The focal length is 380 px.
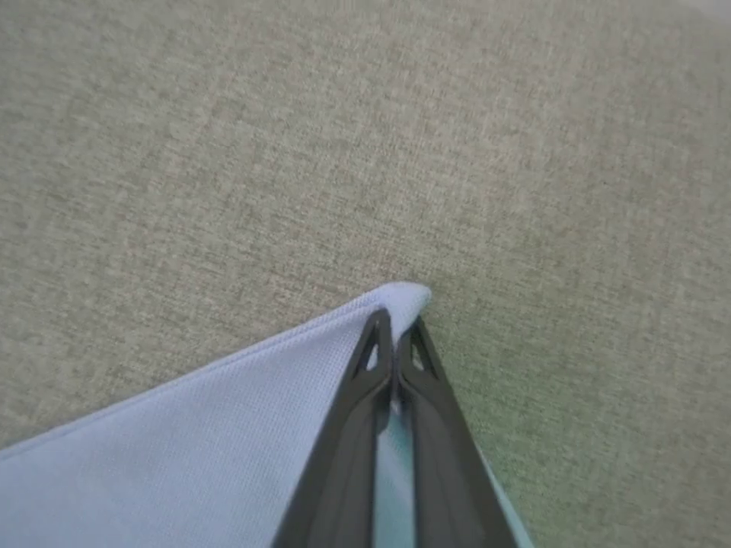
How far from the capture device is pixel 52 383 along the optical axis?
10.8cm

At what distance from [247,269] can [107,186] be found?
0.049m

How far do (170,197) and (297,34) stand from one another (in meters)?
0.069

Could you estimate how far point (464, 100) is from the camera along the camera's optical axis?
0.126 metres

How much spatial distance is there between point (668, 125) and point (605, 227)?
0.052m

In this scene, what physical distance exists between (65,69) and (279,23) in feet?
0.229

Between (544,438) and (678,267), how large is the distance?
76mm

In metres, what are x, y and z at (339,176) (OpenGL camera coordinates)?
(-0.008, 0.031, -0.120)

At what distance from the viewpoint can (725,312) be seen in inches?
4.72

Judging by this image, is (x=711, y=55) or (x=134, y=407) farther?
(x=711, y=55)

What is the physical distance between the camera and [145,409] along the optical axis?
108mm

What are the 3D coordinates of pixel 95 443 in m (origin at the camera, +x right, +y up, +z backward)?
(-0.074, -0.047, -0.107)

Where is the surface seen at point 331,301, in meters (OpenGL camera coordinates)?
(-0.010, -0.008, -0.113)

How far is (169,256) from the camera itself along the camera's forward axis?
11.4cm

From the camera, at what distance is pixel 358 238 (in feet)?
0.383

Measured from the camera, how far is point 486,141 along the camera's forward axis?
12.4 cm

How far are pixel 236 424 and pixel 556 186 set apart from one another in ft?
0.408

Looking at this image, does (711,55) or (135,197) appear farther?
(711,55)

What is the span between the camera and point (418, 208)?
4.69 inches

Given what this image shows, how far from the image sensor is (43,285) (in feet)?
0.366
